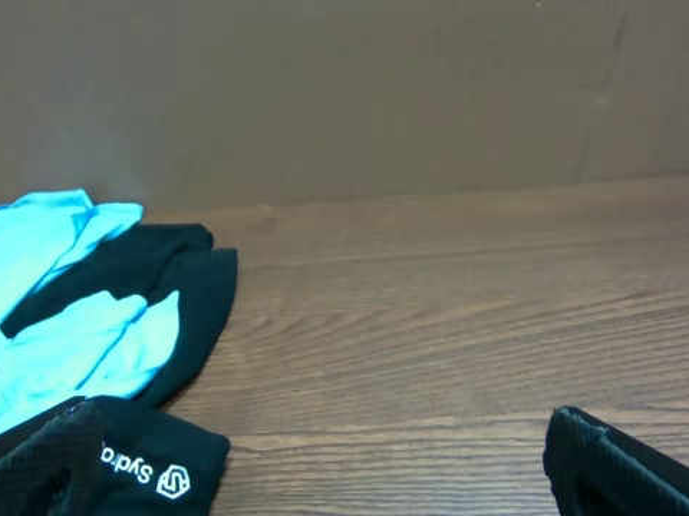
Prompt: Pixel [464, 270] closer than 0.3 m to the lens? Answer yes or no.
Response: No.

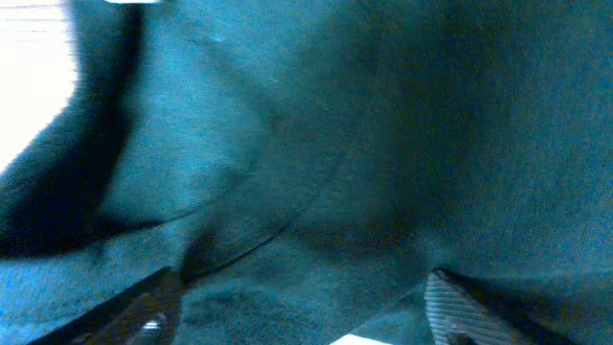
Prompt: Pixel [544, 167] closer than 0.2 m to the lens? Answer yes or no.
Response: Yes.

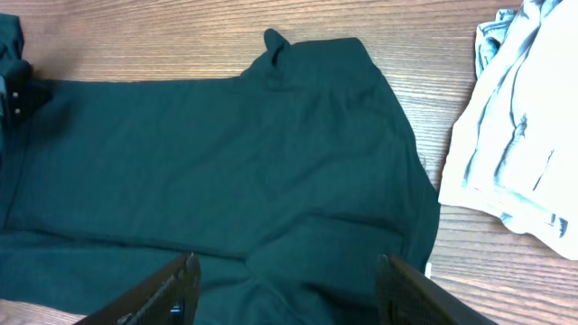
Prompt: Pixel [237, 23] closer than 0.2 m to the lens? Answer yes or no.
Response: No.

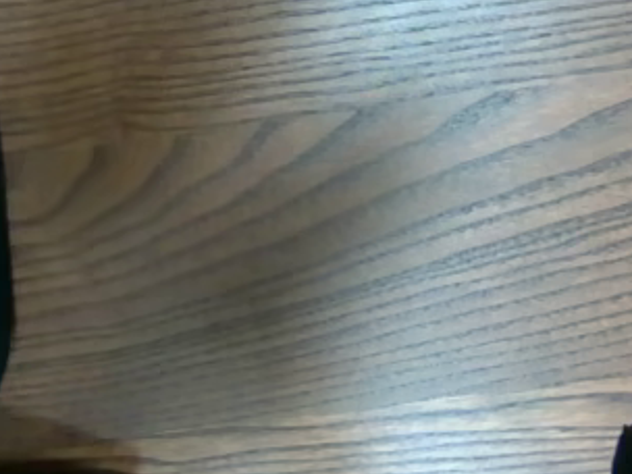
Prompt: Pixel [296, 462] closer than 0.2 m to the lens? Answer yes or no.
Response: No.

